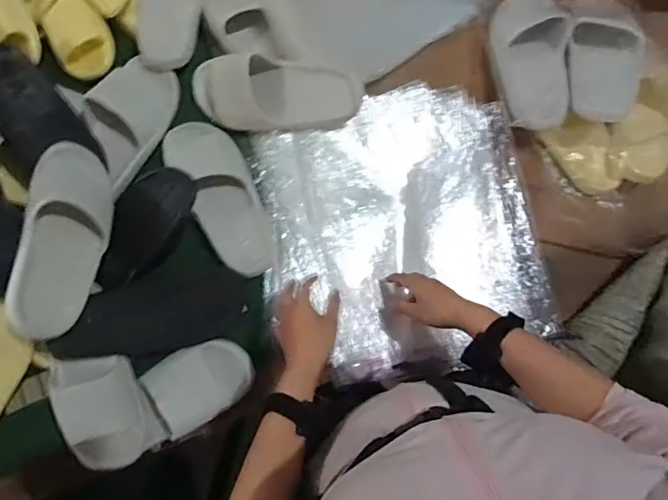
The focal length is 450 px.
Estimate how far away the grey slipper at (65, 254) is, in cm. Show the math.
Opposite edges: (79, 144), (35, 341)
Physical size parallel to the image plane ≈ 27.9 cm
Size in pixels = √((79 - 35)² + (341 - 144)²) = 202 px
Depth = focal length × physical size / size in pixels = 450 × 27.9 / 202 = 62.2 cm
